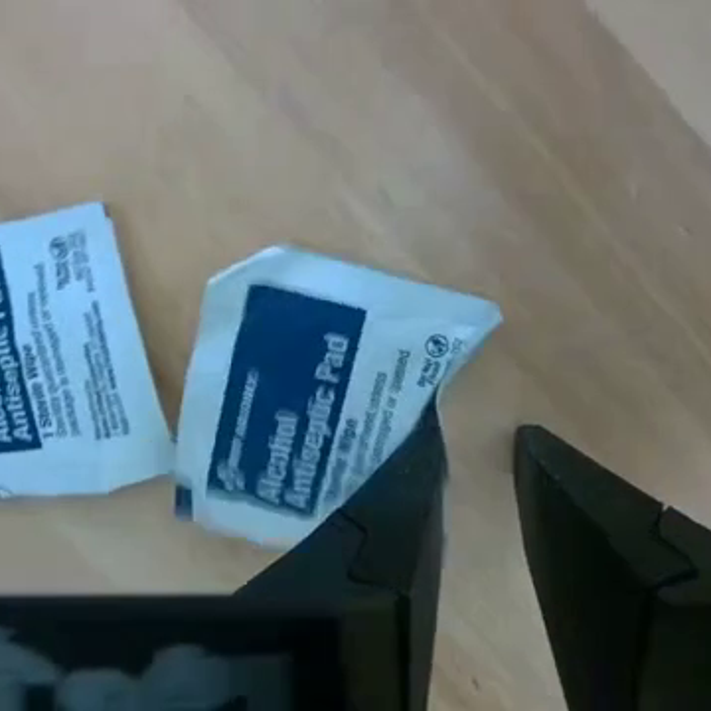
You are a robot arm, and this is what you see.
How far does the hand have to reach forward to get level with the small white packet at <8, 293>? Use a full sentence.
Along the gripper's pointing direction, the small white packet at <8, 293> lies ahead of the fingertips by 9 mm.
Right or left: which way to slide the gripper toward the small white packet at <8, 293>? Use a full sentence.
In this image, the small white packet at <8, 293> sits on the gripper's left.
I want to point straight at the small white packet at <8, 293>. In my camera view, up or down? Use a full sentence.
Per the wrist feed, pointing the jaws at the small white packet at <8, 293> needs a move up.
